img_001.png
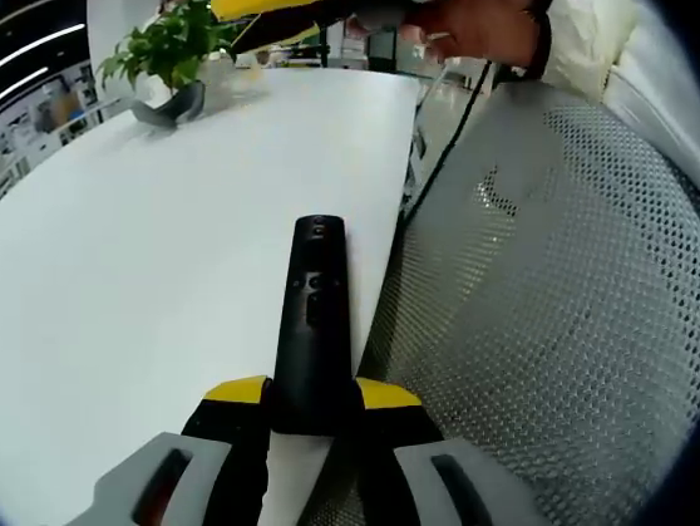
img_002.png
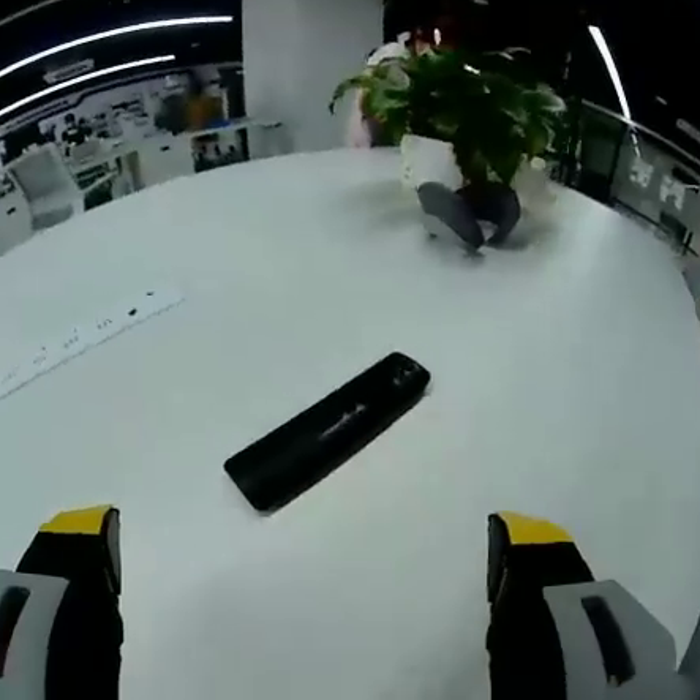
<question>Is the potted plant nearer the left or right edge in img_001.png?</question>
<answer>Left</answer>
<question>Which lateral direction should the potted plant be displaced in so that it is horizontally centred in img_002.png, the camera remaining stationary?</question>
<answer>Left</answer>
